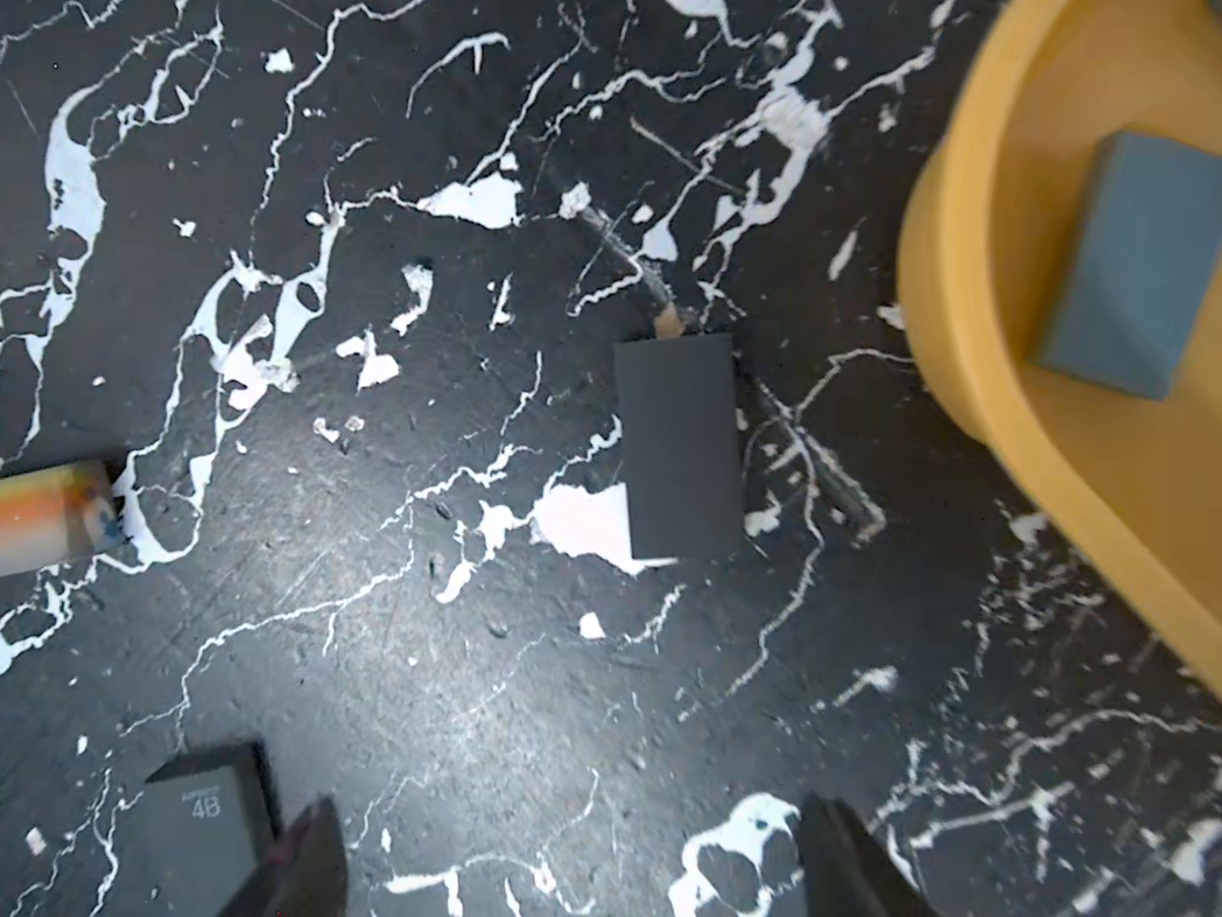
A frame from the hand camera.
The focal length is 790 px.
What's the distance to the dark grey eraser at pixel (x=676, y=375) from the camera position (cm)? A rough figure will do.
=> Around 16 cm.
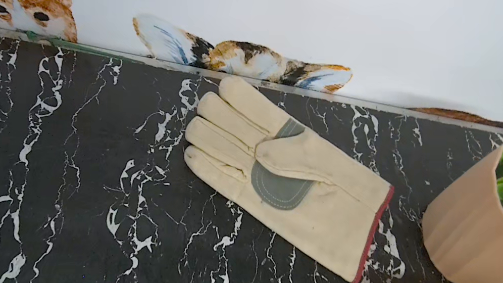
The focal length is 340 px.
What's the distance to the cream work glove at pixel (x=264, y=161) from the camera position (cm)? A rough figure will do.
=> Around 38 cm.
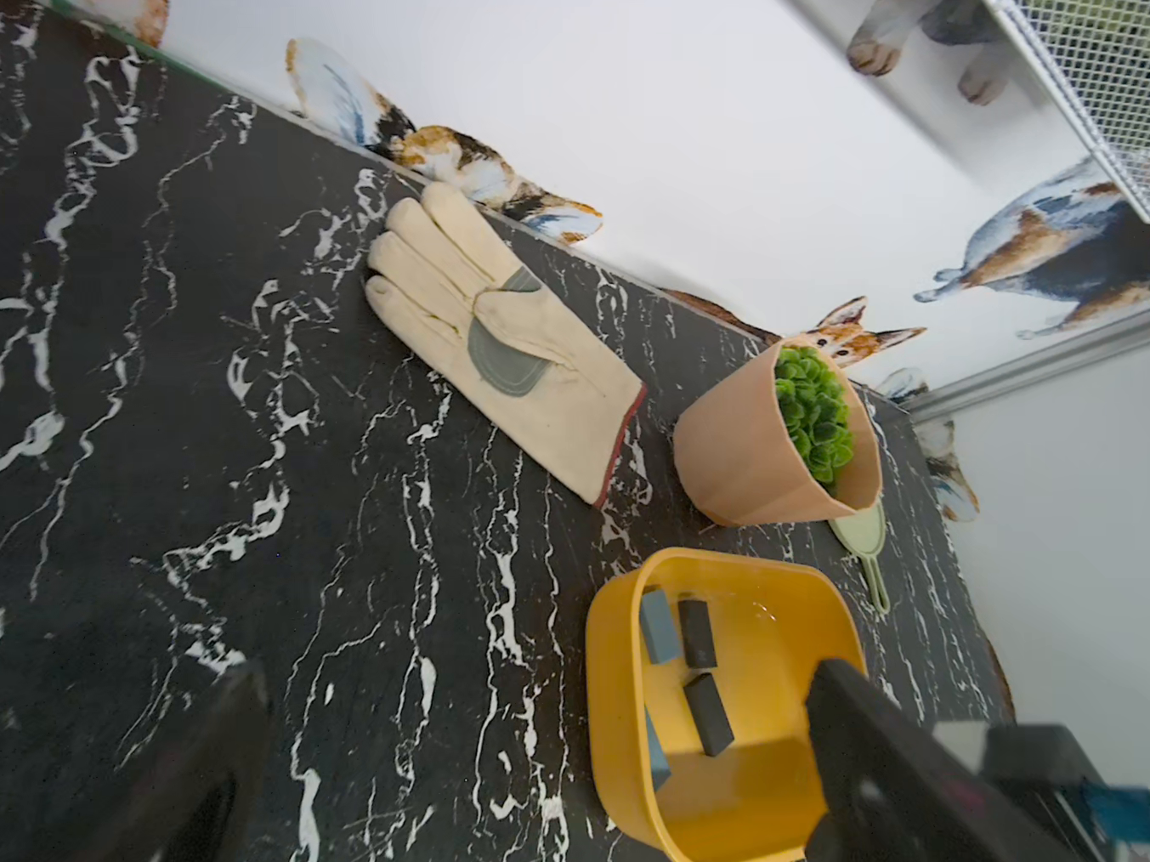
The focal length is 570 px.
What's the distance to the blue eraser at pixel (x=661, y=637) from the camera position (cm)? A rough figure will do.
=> Around 41 cm.
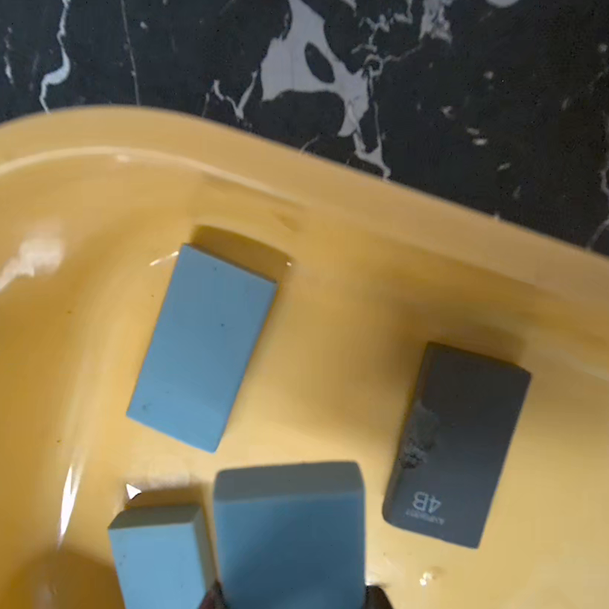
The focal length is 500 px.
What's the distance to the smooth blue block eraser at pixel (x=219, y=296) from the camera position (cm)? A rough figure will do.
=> Around 12 cm.
